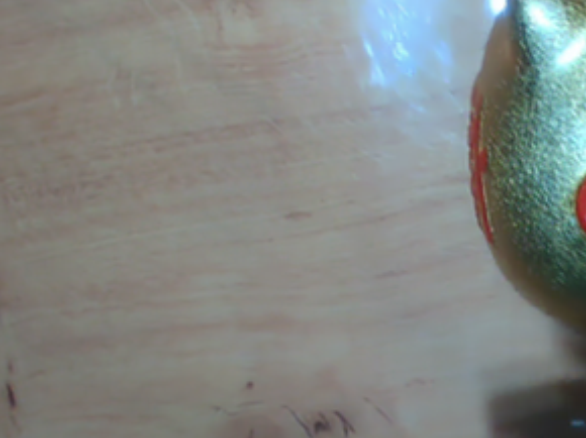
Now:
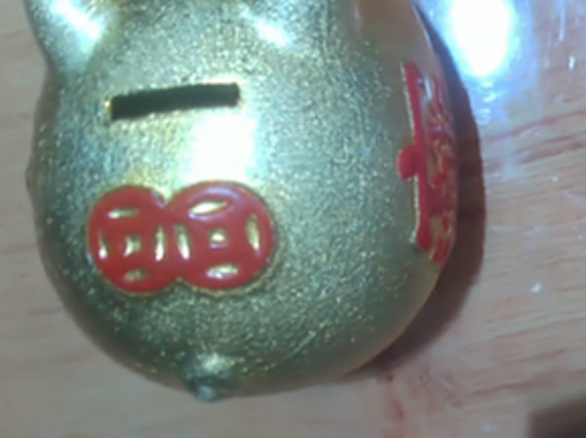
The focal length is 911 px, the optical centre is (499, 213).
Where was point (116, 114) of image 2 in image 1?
out of view
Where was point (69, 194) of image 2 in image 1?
[553, 171]
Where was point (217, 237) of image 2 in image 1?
out of view
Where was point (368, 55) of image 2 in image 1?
out of view
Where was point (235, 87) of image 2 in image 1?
out of view
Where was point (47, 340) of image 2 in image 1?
[392, 299]
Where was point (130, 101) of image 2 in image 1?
out of view
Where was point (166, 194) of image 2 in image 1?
out of view
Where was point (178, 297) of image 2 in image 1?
out of view
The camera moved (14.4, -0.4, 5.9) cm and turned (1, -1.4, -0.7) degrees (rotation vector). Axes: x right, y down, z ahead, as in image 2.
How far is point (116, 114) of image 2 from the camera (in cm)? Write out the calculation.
Match in image 1: out of view, so can't triangulate
Depth by eye: about 24.6 cm
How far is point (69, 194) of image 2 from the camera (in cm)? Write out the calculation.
Match in image 1: (553, 171)
Lens distortion: small
Without the rotation = (553, 171) rotated by (-1, 1.4, 0.7) degrees = (576, 188)
Disparity in x = 576 - 69 = 507 px
Pixels from centre = 576 - 499 = 77 px
Depth = (focal length * move right - pixels from centre * move ahead) / disparity = (911 * 14.4 - 77 * 5.9) / 507 = (13118.4 - 454.3) / 507 = 12664.1 / 507 = 25.0 cm
